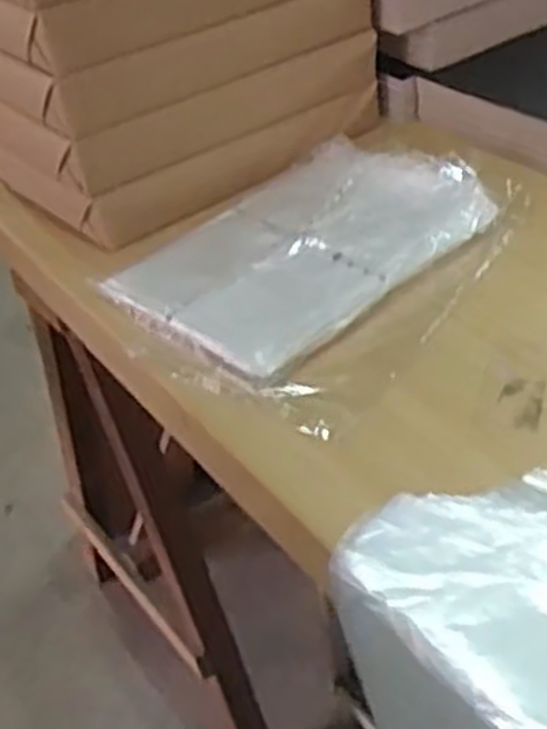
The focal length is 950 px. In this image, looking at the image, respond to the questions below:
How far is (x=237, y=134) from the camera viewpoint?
1065 mm

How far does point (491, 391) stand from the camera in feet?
2.444

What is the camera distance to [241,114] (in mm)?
1055

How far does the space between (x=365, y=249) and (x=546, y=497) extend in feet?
1.107

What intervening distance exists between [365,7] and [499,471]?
0.639m

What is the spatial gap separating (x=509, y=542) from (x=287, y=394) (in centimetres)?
22.8

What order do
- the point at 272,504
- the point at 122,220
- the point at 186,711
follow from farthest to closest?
the point at 186,711 → the point at 122,220 → the point at 272,504

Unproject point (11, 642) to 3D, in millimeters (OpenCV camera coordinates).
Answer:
(-473, 500, 1793)

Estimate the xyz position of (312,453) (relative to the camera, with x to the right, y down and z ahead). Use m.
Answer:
(0.030, 0.067, 0.724)

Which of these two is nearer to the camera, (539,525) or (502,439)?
(539,525)

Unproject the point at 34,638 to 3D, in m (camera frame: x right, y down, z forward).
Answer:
(-0.440, 0.503, 1.829)

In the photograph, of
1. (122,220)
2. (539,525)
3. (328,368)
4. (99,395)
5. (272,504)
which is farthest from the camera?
(99,395)

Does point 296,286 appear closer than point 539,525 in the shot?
No

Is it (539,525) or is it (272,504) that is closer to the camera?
(539,525)

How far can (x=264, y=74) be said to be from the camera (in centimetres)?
105.2

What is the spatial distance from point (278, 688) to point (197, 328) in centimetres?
97.9

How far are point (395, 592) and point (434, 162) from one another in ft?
1.773

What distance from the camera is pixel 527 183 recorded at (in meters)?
0.994

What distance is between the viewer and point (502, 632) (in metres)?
0.559

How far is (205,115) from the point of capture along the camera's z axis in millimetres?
1027

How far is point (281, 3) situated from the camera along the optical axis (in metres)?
1.029

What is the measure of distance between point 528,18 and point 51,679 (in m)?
1.347

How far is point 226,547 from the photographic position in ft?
5.359
